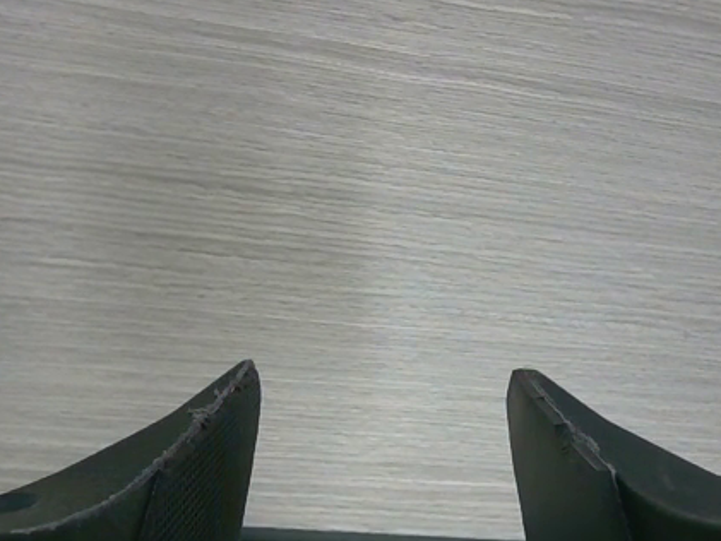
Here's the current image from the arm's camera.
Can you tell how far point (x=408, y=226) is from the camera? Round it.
32 cm
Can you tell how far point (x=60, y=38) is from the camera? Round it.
30 cm
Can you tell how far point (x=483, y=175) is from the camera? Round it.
32 cm
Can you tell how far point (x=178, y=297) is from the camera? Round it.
31 cm
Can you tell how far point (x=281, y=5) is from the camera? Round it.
31 cm
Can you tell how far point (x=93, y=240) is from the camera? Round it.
31 cm
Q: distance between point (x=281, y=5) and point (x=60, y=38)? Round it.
10 cm
